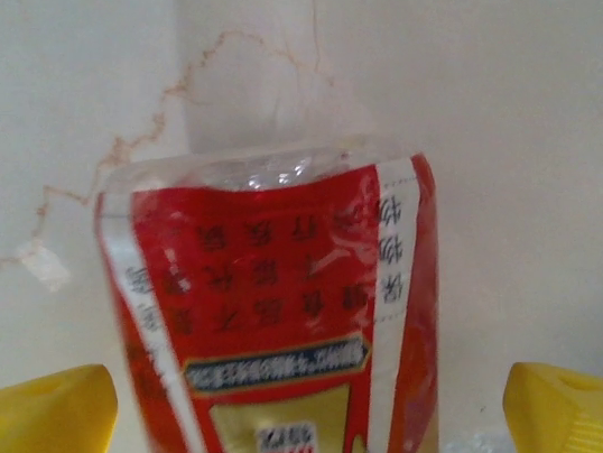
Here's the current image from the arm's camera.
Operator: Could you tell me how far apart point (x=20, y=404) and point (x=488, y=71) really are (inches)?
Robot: approx. 5.2 inches
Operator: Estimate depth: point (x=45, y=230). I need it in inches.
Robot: approx. 4.4 inches
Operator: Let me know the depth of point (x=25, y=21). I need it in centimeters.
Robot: approx. 10.5 centimeters
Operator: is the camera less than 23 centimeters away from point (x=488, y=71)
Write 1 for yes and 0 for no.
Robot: 1
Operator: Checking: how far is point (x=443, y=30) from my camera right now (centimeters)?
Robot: approx. 11.8 centimeters
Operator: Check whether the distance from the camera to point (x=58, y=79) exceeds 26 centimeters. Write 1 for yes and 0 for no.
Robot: 0
